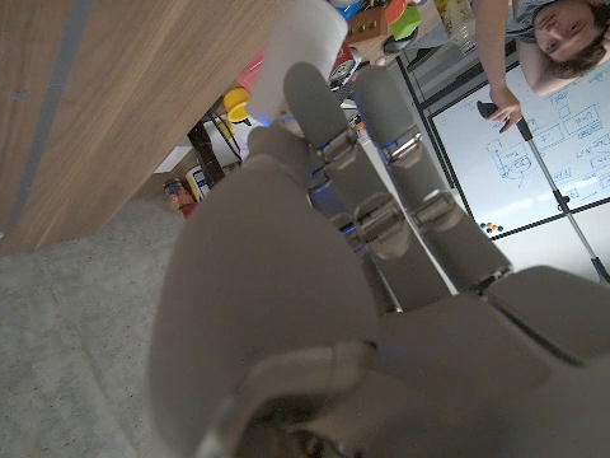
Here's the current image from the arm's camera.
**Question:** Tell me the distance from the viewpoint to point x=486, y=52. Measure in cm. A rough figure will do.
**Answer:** 90 cm

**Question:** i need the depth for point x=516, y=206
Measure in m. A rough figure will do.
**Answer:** 1.62 m

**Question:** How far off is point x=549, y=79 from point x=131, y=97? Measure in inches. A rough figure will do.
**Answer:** 62 in

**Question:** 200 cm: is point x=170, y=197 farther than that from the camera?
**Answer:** No

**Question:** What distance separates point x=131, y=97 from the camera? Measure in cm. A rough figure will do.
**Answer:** 46 cm

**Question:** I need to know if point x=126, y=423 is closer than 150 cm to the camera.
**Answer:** Yes

